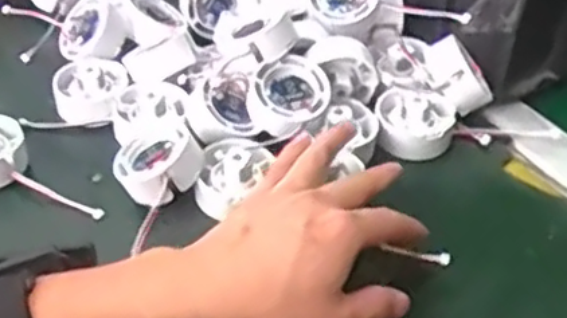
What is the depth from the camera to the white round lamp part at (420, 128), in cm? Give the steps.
Edge pixels: (374, 113), (456, 113)
Actual span parallel to the image plane ≈ 5.7 cm
Span in the image = 456 − 374 = 82 px
Focal length ≈ 800 px
Distance from the camera = focal length × actual span / span in the image = 800 × 5.7 / 82 = 55.6 cm
